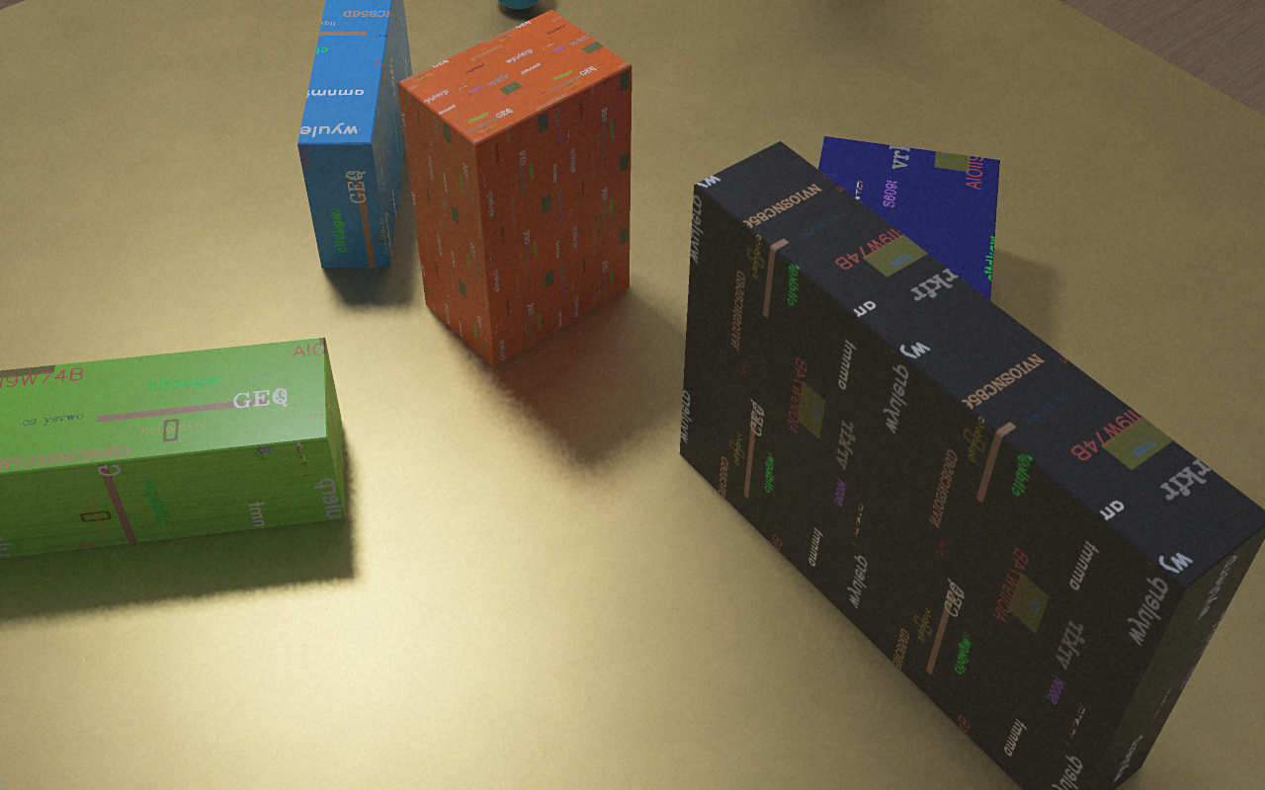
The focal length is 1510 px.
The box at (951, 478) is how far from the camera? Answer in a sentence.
The z-distance from the camera to the box at (951, 478) is 23.7 inches.
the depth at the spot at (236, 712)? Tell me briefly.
The scene depth at the spot at (236, 712) is 27.2 inches.
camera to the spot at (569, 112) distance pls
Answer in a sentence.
The spot at (569, 112) has a depth from the camera of 29.6 inches.
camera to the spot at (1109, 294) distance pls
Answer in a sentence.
The camera is separated from the spot at (1109, 294) by 34.6 inches.
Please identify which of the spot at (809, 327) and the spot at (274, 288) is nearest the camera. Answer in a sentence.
Of the spot at (809, 327) and the spot at (274, 288), the lower depth value goes to the spot at (809, 327).
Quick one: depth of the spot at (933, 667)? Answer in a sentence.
The distance from the camera to the spot at (933, 667) is 26.9 inches.
